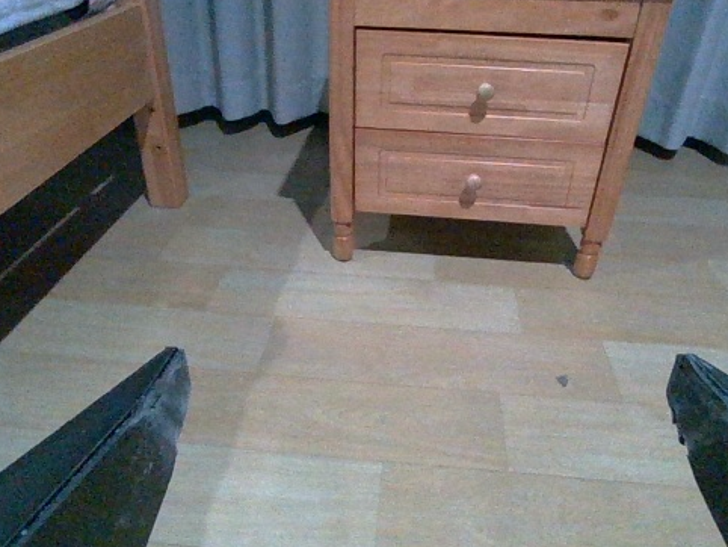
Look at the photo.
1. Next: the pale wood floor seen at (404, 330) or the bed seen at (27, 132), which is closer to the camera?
The bed, it seems.
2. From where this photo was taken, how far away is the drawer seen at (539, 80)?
That's 804 mm.
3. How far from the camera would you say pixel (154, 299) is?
938 mm.
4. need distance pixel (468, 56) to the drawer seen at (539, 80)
About 103 mm apart.
